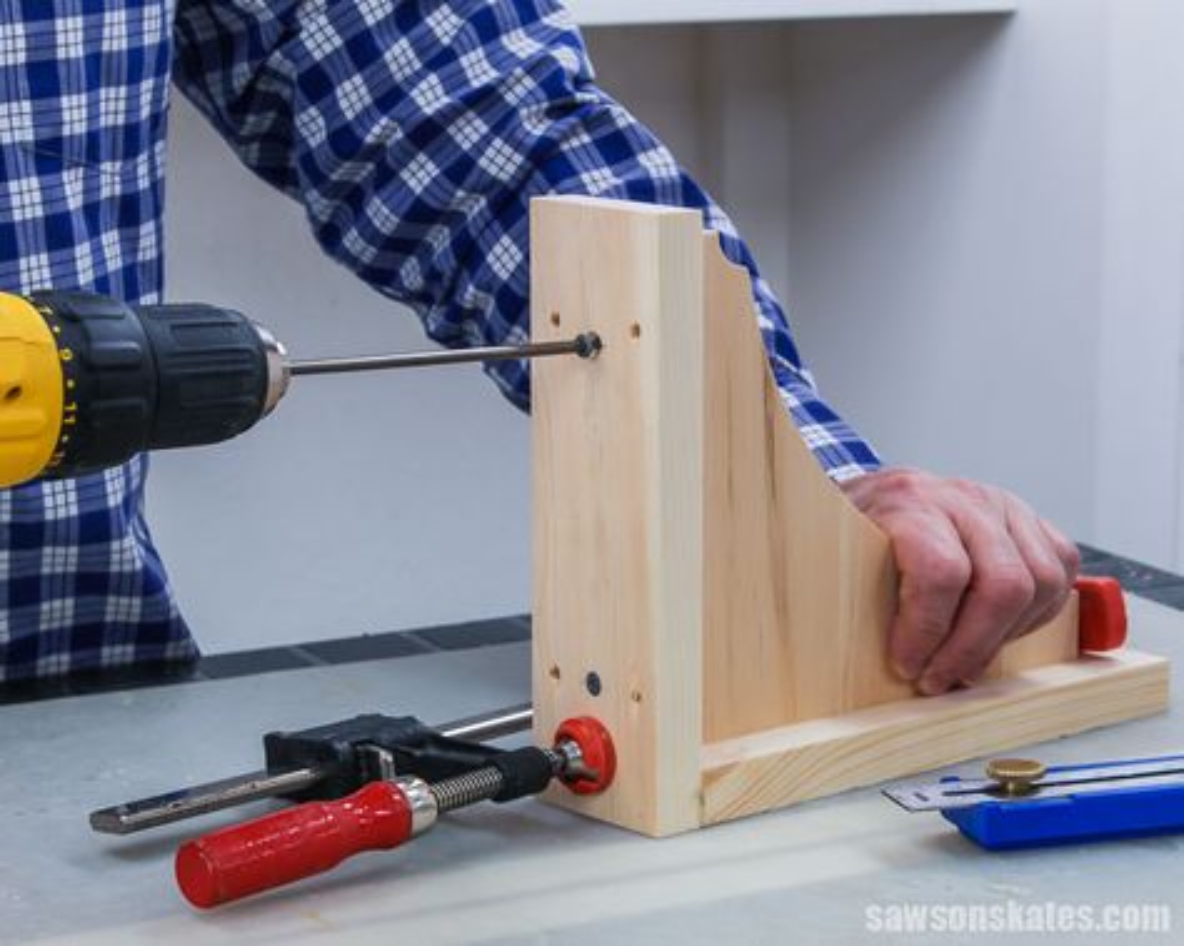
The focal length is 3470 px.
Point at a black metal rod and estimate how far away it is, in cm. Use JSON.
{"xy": [448, 355], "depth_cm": 136.0}
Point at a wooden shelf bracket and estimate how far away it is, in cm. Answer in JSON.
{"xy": [728, 557], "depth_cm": 142.1}
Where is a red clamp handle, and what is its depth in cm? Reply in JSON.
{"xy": [293, 844], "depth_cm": 129.4}
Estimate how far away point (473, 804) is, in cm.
138.9
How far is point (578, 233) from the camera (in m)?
1.386
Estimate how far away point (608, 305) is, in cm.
138.0
